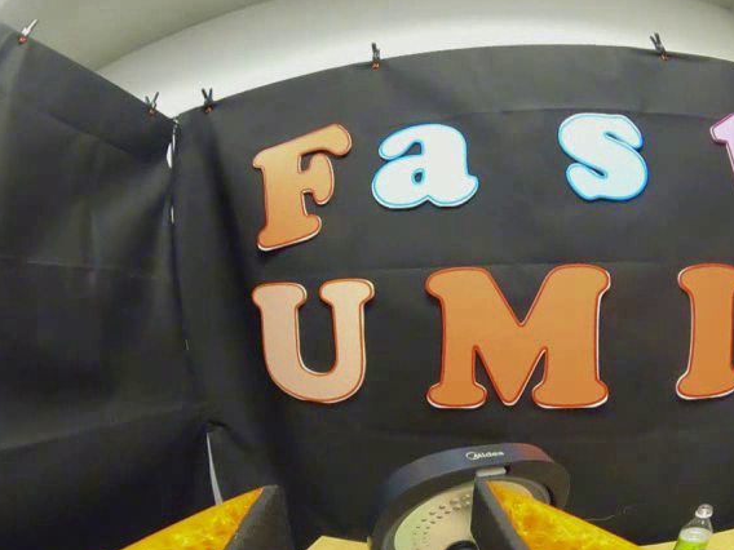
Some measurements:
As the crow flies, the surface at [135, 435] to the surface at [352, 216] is 30.2 inches.
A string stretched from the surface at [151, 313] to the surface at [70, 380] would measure 12.8 inches.
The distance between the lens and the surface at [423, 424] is 31.3 inches.
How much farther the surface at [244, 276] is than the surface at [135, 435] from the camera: 9.4 inches.
